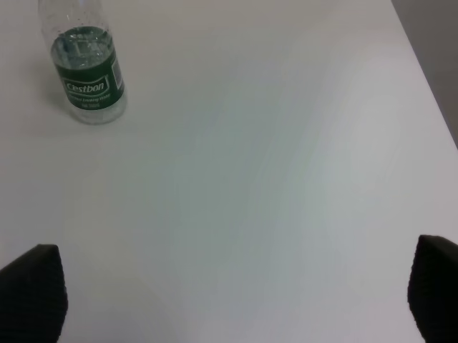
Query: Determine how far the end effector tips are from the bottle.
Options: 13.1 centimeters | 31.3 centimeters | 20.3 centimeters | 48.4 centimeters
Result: 31.3 centimeters
